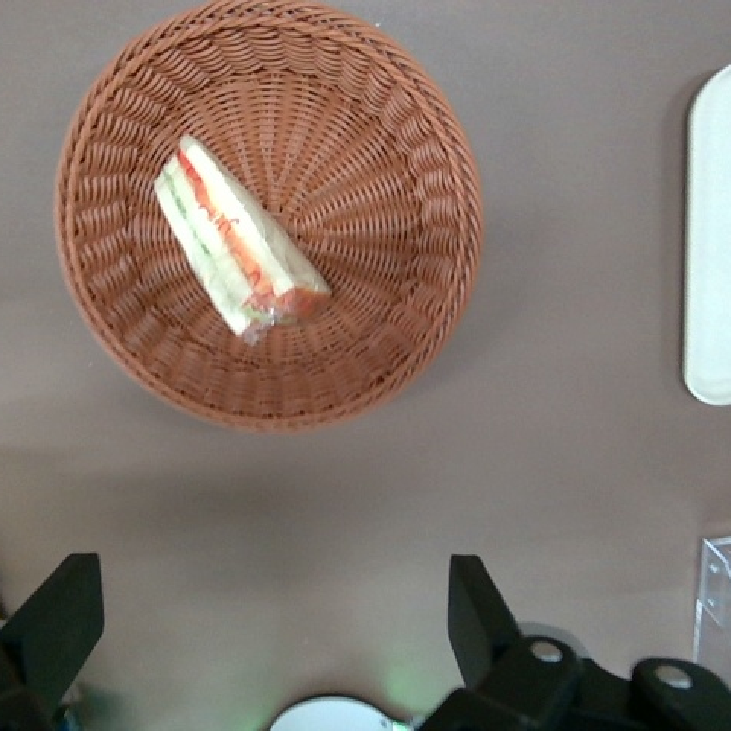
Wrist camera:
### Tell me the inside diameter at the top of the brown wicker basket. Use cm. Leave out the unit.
27.3

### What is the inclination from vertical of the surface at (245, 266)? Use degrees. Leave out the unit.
47

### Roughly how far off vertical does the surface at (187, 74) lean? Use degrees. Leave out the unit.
26

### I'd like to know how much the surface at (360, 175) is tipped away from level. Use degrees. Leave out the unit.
3

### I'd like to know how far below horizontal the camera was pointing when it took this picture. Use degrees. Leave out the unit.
68

